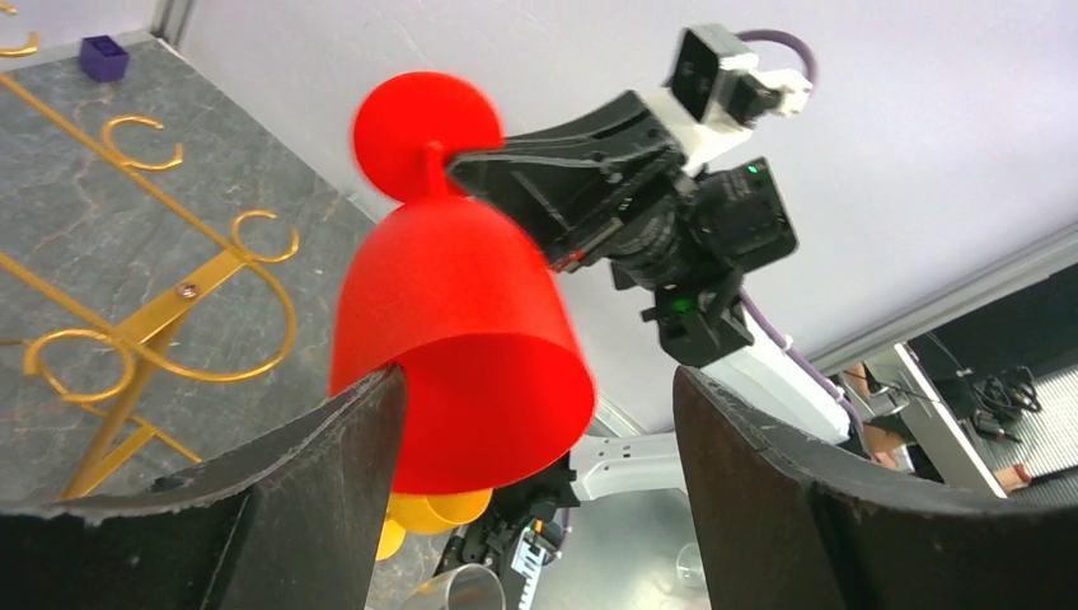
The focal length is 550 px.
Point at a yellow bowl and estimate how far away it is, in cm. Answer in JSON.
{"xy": [429, 515], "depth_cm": 48.8}
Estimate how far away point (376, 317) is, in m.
0.16
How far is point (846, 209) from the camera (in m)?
0.70
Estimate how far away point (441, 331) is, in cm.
14.6
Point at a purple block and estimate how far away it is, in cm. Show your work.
Location: (102, 56)
Opposite edges: (104, 36), (104, 81)
Apparent span = 81 - 36 = 45 px
Actual span ≈ 5.1 cm
Distance from the camera = focal length × actual span / apparent span = 550 × 5.1 / 45 = 62.3 cm
